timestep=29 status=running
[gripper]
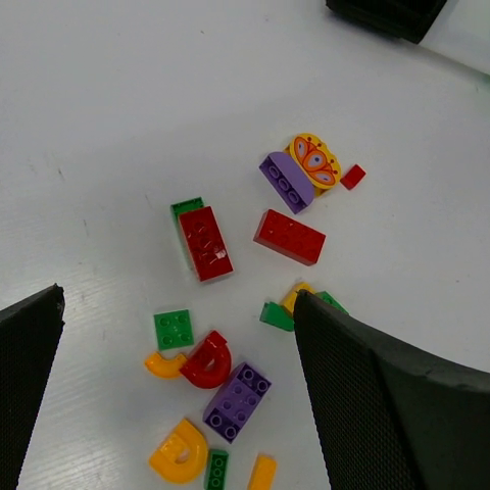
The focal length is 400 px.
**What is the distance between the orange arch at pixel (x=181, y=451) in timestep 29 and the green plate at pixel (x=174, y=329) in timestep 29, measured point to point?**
0.106 metres.

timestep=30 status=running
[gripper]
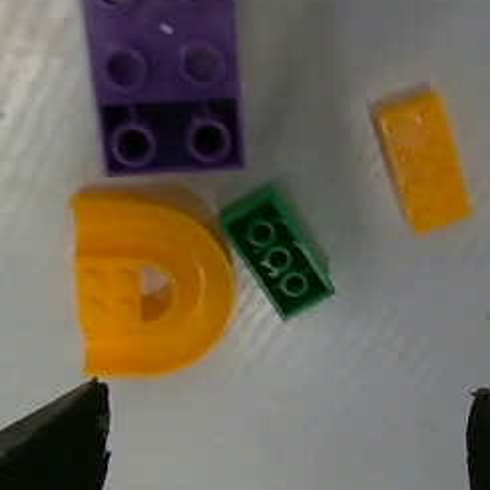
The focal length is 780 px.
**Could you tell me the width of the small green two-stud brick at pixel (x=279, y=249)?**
0.018 metres.

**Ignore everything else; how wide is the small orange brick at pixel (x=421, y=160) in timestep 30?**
0.017 metres.

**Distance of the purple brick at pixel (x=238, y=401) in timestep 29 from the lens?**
0.350 metres.

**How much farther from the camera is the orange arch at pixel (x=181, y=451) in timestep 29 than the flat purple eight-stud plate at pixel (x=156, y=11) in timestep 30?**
0.186 metres.

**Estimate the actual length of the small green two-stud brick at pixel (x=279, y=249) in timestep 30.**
0.033 metres.

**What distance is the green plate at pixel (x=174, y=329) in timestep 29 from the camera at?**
0.355 metres.

